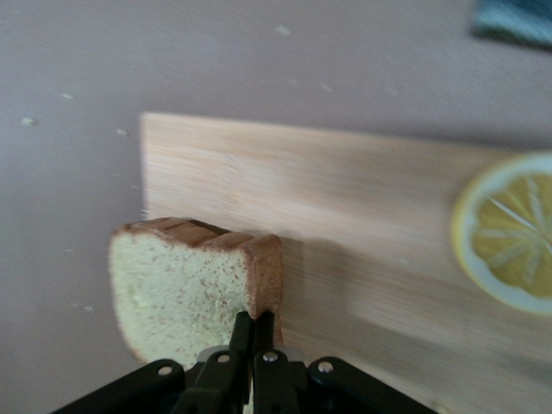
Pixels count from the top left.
Estimate the distance that separates the surface at (372, 187) and the surface at (284, 100).
6.4 cm.
The surface at (53, 329) is how far from the camera?
36.8 cm.
What's the straight distance from the surface at (249, 377) over to the surface at (53, 329)?
34.5 cm.
quick check: the surface at (372, 187) or the surface at (128, 390) closer to cam?
The surface at (128, 390).
I need to know: is the surface at (249, 377) over 5 cm from the camera?
Yep.
Given the surface at (212, 116) and the surface at (504, 47), return the one closer to the camera.
The surface at (504, 47).
If you measured straight from the surface at (128, 390) to the surface at (504, 47) with a ruler, what would you get?
17.5 cm.
